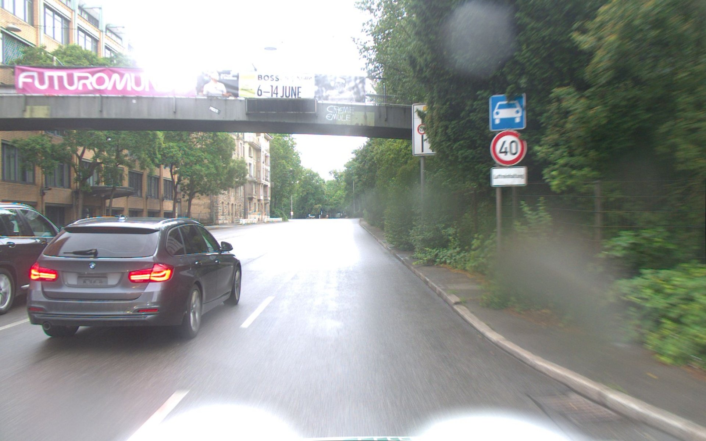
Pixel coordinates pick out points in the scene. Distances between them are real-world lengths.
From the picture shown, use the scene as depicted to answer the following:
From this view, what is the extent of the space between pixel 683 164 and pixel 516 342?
10.7 ft

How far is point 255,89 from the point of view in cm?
2113

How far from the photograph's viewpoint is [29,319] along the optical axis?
5894 mm

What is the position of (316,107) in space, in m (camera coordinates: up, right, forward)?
(3.64, -1.49, 20.75)

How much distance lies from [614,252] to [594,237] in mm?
2727

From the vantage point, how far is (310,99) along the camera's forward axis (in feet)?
70.0

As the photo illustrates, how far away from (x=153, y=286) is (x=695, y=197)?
6.72 meters

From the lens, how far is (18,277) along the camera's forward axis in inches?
231

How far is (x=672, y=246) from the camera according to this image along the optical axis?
7.93m

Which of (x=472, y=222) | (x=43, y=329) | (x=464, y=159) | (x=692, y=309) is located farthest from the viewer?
(x=472, y=222)

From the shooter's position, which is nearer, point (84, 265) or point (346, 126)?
point (84, 265)

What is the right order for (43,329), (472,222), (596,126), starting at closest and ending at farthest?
(43,329)
(596,126)
(472,222)

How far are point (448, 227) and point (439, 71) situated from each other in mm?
6737

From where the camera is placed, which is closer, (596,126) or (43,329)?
(43,329)

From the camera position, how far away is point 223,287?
29.5ft

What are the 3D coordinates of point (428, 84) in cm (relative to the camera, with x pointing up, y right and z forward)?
(269, 148, 1266)

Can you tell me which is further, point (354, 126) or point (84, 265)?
point (354, 126)

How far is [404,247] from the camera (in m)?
23.0

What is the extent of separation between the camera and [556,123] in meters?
9.81

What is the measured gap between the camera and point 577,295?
8.29 m

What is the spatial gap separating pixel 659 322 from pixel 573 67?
4.44m

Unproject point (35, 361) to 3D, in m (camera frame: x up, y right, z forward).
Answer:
(-1.39, -3.26, 5.99)

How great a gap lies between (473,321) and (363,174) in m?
37.4
